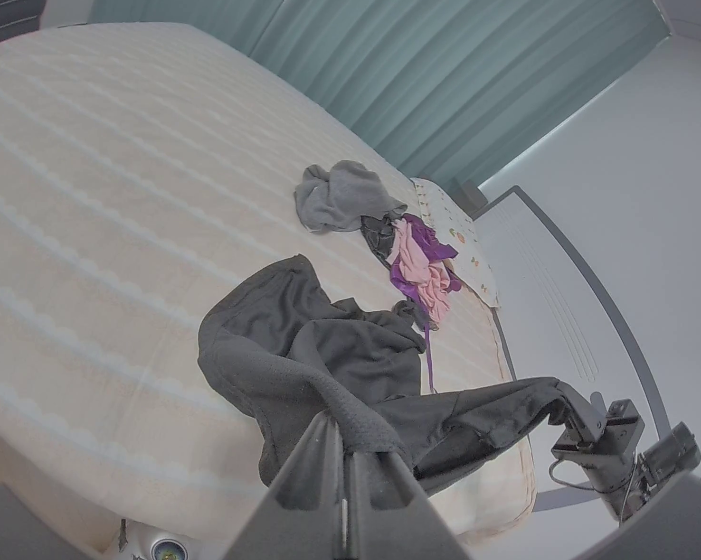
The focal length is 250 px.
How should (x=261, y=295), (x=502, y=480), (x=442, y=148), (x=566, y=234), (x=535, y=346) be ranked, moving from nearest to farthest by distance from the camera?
(x=261, y=295) < (x=502, y=480) < (x=535, y=346) < (x=566, y=234) < (x=442, y=148)

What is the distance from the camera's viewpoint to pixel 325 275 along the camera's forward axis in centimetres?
42.8

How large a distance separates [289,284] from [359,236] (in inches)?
11.98

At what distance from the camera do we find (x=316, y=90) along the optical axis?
49.71 inches

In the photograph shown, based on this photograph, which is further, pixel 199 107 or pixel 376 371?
pixel 199 107

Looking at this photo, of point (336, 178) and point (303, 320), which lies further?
point (336, 178)

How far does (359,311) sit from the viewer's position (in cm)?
39.3

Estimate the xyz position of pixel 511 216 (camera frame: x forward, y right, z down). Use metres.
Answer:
(1.157, 0.860, -0.343)

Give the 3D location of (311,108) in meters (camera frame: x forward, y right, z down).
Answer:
(0.959, -0.168, -0.763)

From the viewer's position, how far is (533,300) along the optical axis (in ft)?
2.798

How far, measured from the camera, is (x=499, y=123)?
1282mm

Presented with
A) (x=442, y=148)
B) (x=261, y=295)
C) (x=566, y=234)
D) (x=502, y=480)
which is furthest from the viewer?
(x=442, y=148)

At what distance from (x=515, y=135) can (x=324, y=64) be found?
1278 mm

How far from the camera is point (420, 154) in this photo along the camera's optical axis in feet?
4.992

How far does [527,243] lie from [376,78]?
3.999ft

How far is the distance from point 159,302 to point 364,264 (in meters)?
0.396

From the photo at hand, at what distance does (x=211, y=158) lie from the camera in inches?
15.26

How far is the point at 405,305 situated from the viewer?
1.655ft

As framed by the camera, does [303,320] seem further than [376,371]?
No

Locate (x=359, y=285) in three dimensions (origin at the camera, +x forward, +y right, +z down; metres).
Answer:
(0.481, 0.017, 0.010)

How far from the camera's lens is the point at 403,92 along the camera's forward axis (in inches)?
48.73

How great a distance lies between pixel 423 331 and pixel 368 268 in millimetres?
190

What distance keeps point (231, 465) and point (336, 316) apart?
0.232m
